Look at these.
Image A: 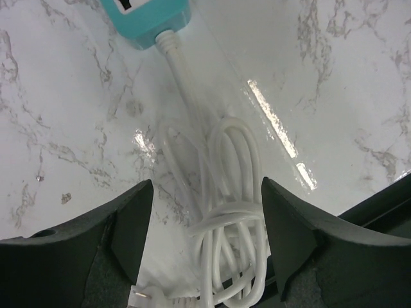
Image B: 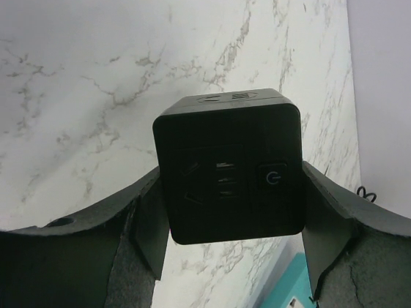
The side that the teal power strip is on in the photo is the right.
